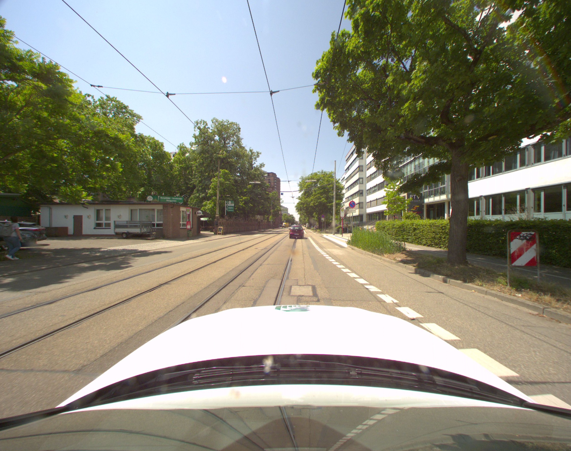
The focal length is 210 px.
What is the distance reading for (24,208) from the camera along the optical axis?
810 inches

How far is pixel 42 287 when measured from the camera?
16.7 ft

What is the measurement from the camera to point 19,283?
5502 millimetres

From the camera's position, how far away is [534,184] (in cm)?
1504

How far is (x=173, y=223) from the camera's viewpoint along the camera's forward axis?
21.2 m

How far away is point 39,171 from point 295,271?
14.5 m

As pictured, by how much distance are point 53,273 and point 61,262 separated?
2.31 meters

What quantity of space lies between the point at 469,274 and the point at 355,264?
137 inches

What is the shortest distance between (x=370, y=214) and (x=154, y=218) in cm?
4645

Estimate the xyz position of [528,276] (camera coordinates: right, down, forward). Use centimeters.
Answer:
(656, 142, 587)

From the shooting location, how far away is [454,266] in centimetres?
667

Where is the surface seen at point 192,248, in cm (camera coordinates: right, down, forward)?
(-609, 153, 1345)

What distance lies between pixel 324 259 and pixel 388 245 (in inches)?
151

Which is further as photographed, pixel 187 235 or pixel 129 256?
pixel 187 235

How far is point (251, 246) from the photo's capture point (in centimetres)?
1501

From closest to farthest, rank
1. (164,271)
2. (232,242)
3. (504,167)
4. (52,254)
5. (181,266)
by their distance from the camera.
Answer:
(164,271), (181,266), (52,254), (232,242), (504,167)

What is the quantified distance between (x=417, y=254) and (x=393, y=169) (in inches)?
196

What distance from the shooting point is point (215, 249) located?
13.2 meters

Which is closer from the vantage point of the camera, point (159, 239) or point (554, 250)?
point (554, 250)

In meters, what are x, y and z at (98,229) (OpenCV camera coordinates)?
(-18.56, 0.48, 20.76)

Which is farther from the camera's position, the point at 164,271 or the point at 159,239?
the point at 159,239

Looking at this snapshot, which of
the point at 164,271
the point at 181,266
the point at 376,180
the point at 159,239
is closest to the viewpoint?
the point at 164,271

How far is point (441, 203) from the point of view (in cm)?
2647
